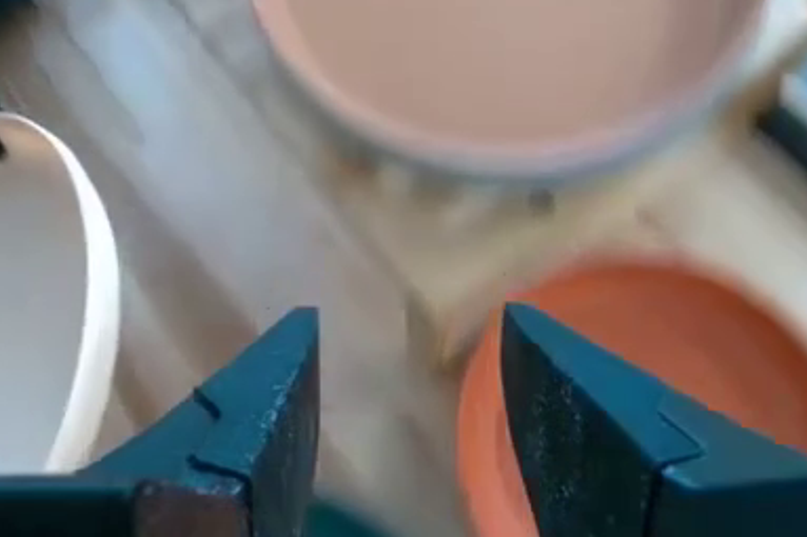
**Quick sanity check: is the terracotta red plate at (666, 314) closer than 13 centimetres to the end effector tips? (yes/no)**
no

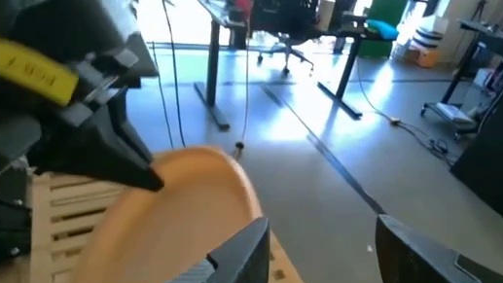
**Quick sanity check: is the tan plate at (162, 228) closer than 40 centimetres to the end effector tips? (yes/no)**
yes

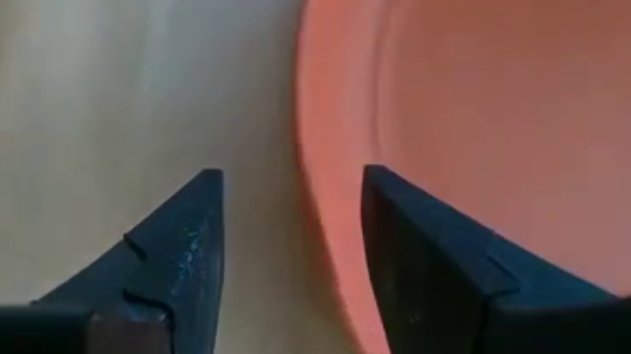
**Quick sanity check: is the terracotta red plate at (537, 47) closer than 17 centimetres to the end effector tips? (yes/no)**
yes

